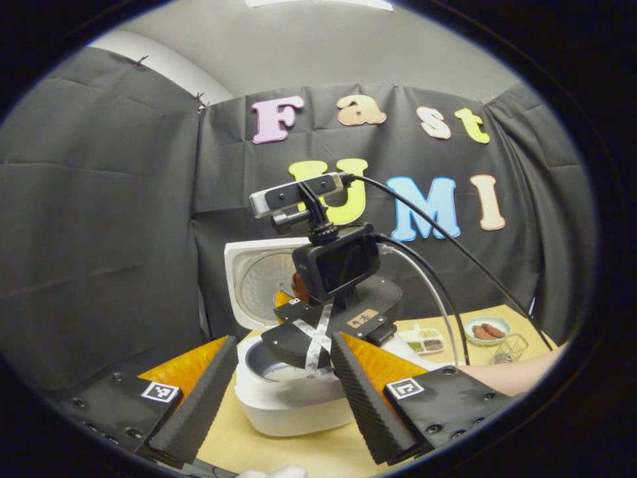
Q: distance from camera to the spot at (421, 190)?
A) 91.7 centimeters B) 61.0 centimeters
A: A) 91.7 centimeters
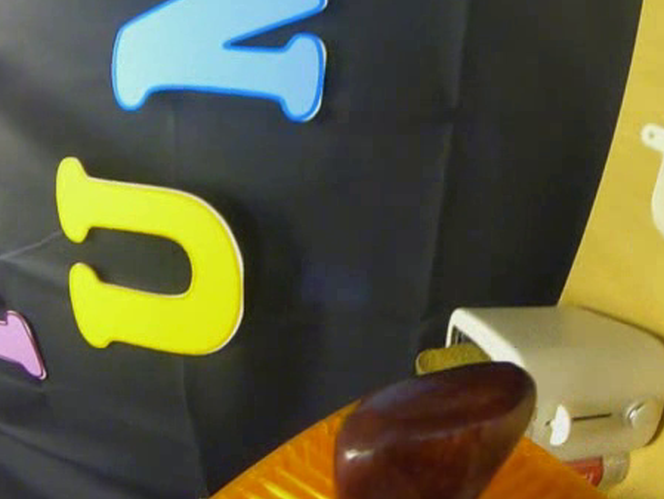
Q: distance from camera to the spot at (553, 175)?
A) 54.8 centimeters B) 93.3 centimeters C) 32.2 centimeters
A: A) 54.8 centimeters
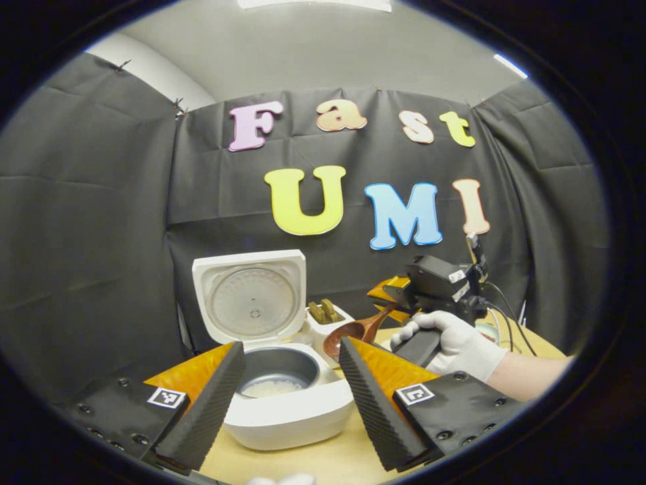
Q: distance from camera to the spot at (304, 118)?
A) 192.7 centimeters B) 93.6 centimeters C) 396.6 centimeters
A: B) 93.6 centimeters
